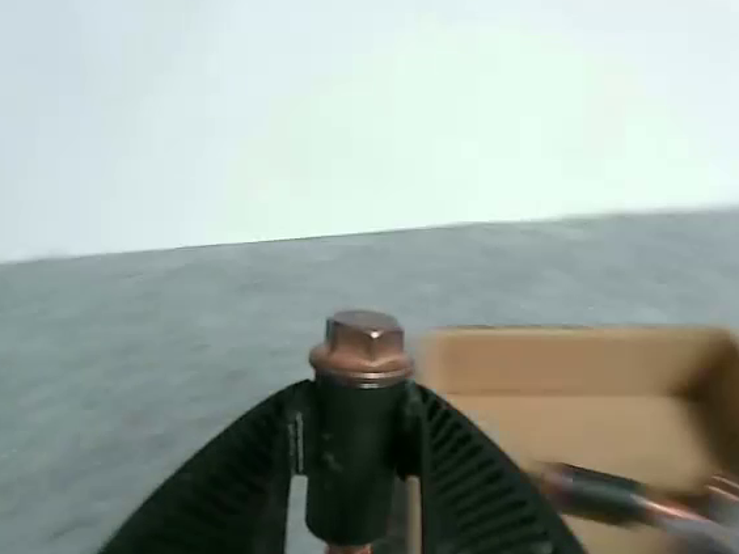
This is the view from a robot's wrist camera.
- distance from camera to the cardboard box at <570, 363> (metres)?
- 0.294 metres
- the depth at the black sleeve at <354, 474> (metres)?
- 0.121 metres
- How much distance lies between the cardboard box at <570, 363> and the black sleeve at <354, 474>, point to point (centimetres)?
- 20.2 centimetres
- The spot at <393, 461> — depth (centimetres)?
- 12.5 centimetres
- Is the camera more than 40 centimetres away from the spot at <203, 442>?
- no
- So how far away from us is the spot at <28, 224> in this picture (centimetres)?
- 44.9 centimetres
